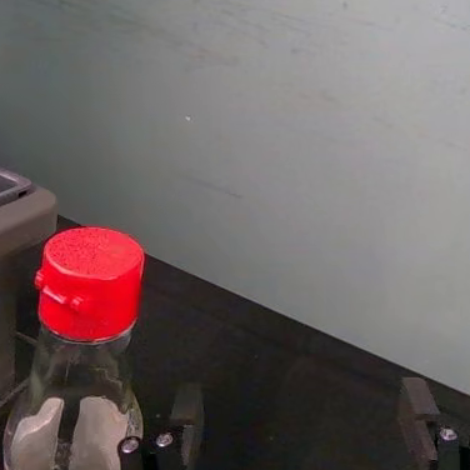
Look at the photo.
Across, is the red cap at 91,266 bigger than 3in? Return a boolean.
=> false
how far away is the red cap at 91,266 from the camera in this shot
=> 5.5in
